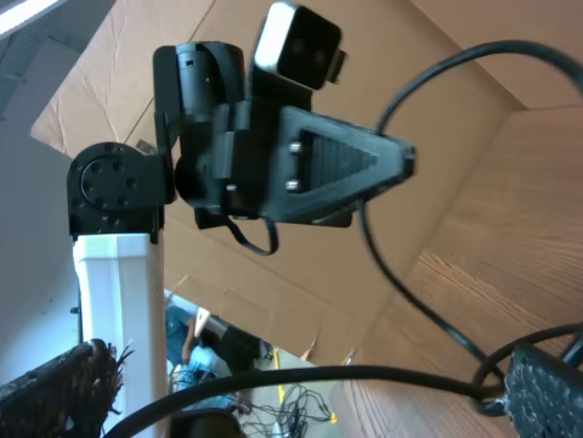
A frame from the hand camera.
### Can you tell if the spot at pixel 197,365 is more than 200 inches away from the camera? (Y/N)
N

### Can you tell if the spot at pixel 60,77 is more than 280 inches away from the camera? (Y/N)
N

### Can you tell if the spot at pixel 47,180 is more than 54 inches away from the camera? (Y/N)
Y

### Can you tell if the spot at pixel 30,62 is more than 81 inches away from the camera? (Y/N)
Y

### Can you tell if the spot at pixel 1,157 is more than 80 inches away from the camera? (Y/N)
Y

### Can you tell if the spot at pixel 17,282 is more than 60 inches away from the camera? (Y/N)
Y

